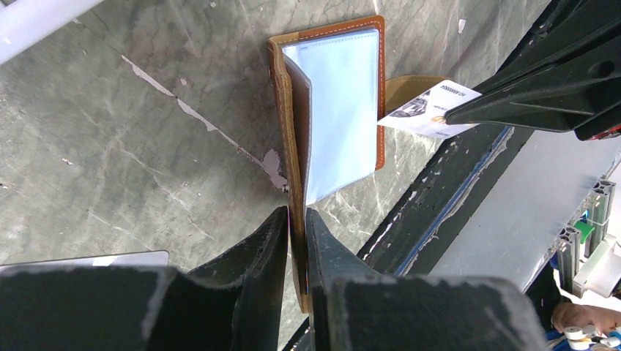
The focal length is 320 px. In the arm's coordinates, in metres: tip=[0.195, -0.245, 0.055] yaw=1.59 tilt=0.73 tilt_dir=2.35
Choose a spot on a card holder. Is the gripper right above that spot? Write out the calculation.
Card holder: pixel (324, 131)
Where the gripper would land: (255, 179)
Offset right in the picture ~ 0.040 m
Offset up in the picture ~ 0.027 m
Picture right, in the arm's axes = (cos(yaw), sin(yaw)) = (cos(1.59), sin(1.59)) = (-0.019, 1.000)
Picture up, in the arm's axes = (-sin(yaw), cos(yaw)) = (-1.000, -0.019)
Move = offset right * picture right + offset up * picture up = 0.040 * (-0.019, 1.000) + 0.027 * (-1.000, -0.019) = (-0.028, 0.039) m
Goal = tip + move = (0.195, -0.245) + (-0.028, 0.039) = (0.167, -0.206) m
Distance to move = sqrt((-0.028)**2 + 0.039**2) = 0.048 m
Lined up (within 0.02 m)? 0.048 >= 0.02, so no
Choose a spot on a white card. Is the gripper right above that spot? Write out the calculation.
White card: pixel (417, 117)
Where the gripper would land: (255, 179)
Offset right in the picture ~ 0.109 m
Offset up in the picture ~ 0.030 m
Picture right, in the arm's axes = (cos(yaw), sin(yaw)) = (cos(1.59), sin(1.59)) = (-0.019, 1.000)
Picture up, in the arm's axes = (-sin(yaw), cos(yaw)) = (-1.000, -0.019)
Move = offset right * picture right + offset up * picture up = 0.109 * (-0.019, 1.000) + 0.030 * (-1.000, -0.019) = (-0.032, 0.108) m
Goal = tip + move = (0.195, -0.245) + (-0.032, 0.108) = (0.163, -0.137) m
Distance to move = sqrt((-0.032)**2 + 0.108**2) = 0.113 m
Lined up (within 0.02 m)? 0.113 >= 0.02, so no
